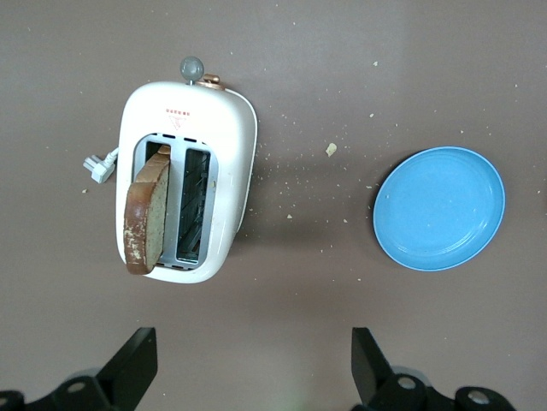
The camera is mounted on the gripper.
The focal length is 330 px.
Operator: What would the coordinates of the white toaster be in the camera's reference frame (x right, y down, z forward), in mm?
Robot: [-46, -73, 335]
